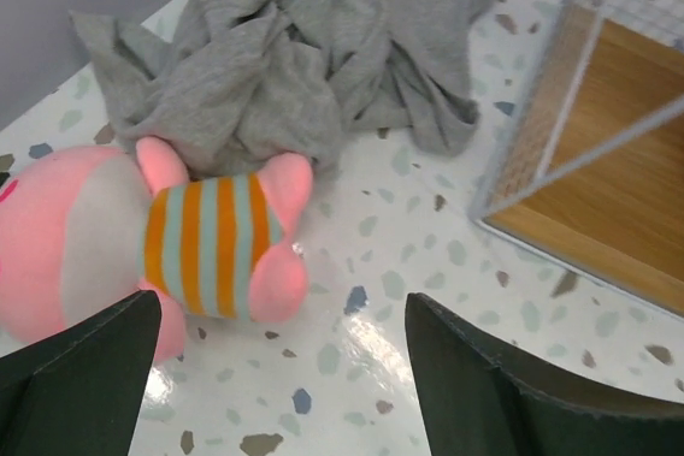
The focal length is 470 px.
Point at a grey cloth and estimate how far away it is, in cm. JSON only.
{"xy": [311, 40], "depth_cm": 28.0}
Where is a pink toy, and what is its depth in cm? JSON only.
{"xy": [90, 226], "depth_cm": 23.1}
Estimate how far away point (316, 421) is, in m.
0.297
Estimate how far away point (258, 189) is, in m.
0.266
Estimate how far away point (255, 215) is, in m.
0.256
